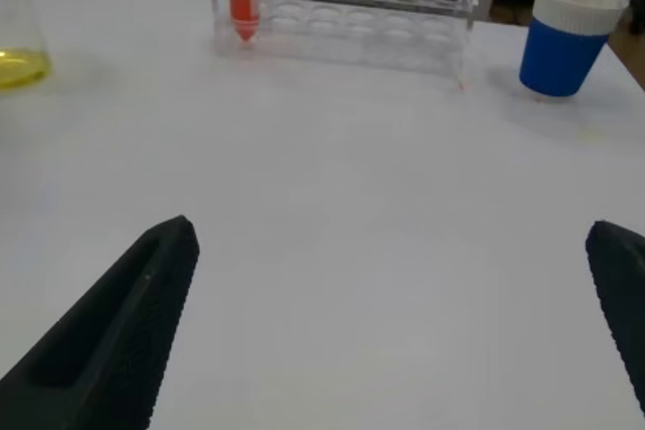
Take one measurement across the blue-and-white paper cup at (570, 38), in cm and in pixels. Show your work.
Real size ~ 6.4 cm
Opposite edges: (528, 30), (601, 45)
Size in pixels = sqrt((601 - 528)**2 + (45 - 30)**2) = 75 px
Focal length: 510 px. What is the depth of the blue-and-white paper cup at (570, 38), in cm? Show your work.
Depth = focal length * real size / size in pixels = 510 * 6.4 / 75 = 43.5 cm
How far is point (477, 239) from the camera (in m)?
0.333
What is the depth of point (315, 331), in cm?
26.9
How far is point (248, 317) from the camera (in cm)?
27.2
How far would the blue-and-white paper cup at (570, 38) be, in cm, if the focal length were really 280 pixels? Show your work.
Depth = focal length * real size / size in pixels = 280 * 6.4 / 75 = 23.9 cm
